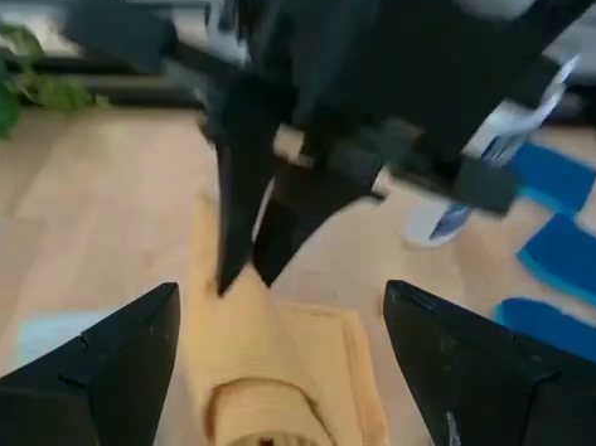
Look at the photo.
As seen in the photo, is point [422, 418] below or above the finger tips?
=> In the photo, point [422, 418] is below the finger tips.
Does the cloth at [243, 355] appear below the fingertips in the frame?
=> Yes.
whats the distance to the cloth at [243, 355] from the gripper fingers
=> I'd put it at 0.049 m.
